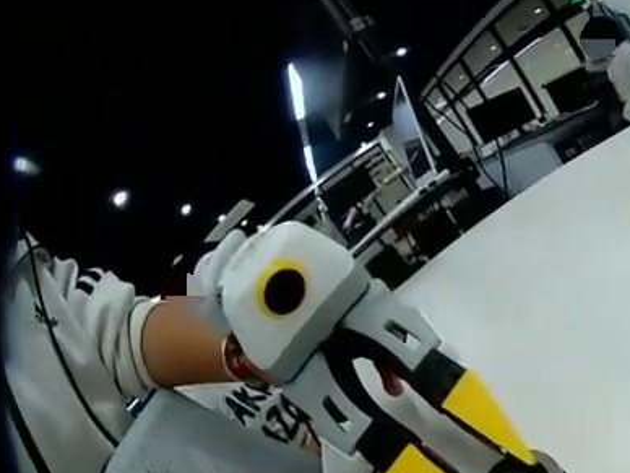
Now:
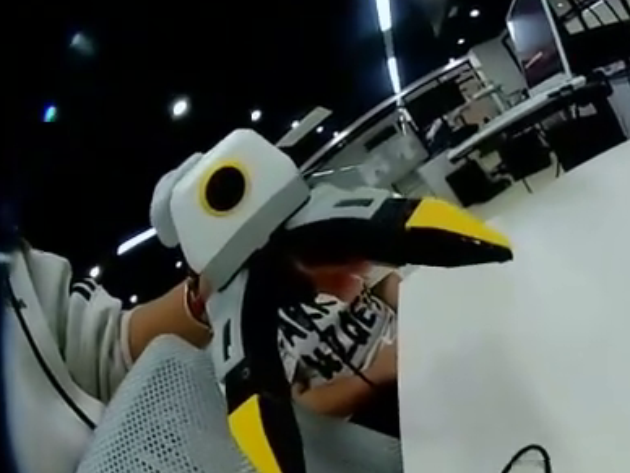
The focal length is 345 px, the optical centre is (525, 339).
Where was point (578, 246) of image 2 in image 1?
[428, 311]
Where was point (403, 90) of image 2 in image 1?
[319, 178]
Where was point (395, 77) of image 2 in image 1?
[311, 165]
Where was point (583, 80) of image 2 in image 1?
[447, 173]
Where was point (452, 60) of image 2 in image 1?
[363, 144]
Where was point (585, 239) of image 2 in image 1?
[433, 305]
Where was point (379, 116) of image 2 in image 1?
[299, 206]
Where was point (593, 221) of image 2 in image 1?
[441, 291]
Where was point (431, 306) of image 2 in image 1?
hidden
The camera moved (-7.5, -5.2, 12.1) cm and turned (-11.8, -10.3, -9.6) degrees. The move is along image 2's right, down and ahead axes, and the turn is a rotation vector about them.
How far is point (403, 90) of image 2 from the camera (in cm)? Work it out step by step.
Same point in image 1: (319, 178)
Lens distortion: too large to triangulate
Depth by eye ~ 383.5 cm
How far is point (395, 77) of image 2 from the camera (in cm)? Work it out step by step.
Same point in image 1: (311, 165)
Lens distortion: too large to triangulate
Depth by eye ~ 350.2 cm
